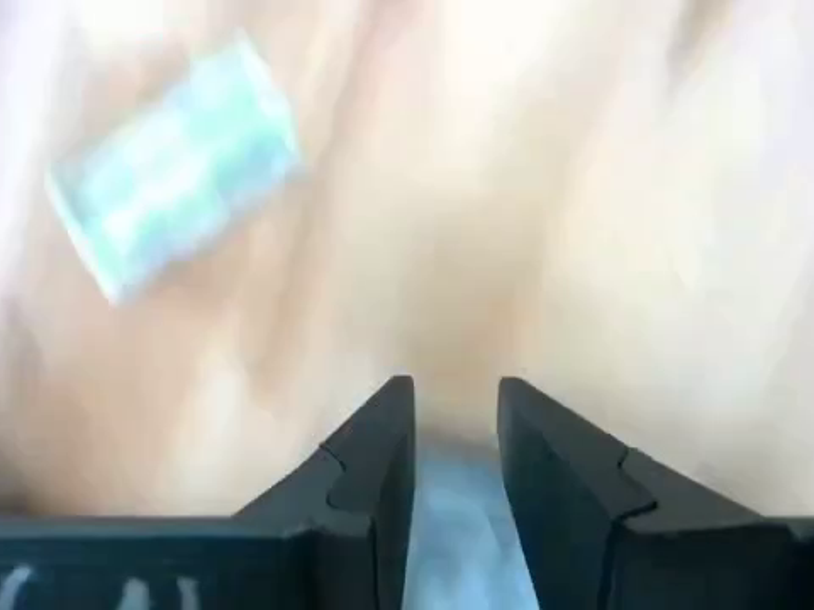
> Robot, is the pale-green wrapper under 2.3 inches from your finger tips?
No.
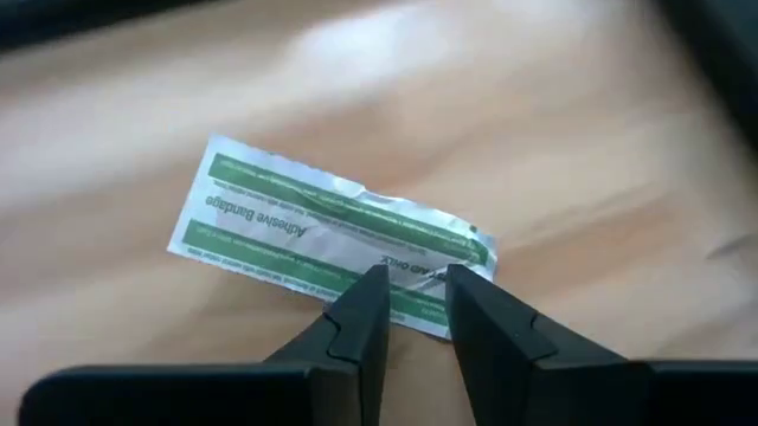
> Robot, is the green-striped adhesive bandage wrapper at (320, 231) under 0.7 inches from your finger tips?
No.
